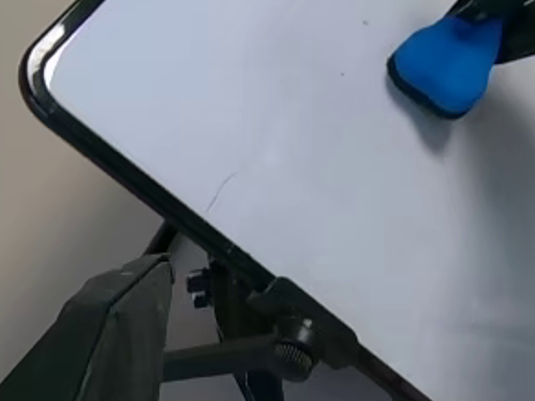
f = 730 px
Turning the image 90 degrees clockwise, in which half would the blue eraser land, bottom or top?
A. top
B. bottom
B.
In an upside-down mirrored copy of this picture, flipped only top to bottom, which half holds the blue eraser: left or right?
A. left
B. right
B.
